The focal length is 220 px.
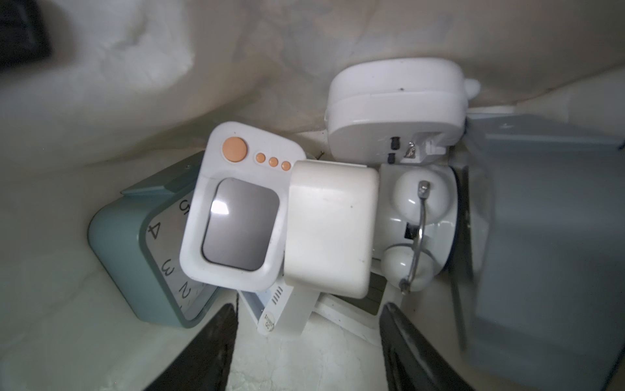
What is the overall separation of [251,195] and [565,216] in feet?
0.450

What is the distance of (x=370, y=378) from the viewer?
147 millimetres

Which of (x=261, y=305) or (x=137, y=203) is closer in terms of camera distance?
(x=137, y=203)

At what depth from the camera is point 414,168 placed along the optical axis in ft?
0.428

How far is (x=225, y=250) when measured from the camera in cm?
14.2

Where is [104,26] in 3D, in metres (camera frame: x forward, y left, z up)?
(0.065, 0.061, 0.046)

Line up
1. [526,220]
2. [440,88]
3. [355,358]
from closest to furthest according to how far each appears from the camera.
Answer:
[526,220] < [440,88] < [355,358]

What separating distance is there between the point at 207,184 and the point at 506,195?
0.472 ft

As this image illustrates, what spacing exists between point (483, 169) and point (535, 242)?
2.9cm

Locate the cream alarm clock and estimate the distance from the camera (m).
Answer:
[330,230], 0.111 m

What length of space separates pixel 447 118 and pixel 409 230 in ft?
0.195

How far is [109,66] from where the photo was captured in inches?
2.85

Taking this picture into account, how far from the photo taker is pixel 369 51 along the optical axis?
0.360 feet

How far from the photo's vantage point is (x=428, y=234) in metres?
0.128

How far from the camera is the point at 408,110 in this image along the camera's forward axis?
0.112m

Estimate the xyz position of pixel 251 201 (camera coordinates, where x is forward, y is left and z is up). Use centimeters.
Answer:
(14.0, 3.7, -0.5)

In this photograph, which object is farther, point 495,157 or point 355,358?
point 355,358

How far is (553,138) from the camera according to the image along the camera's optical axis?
0.264ft
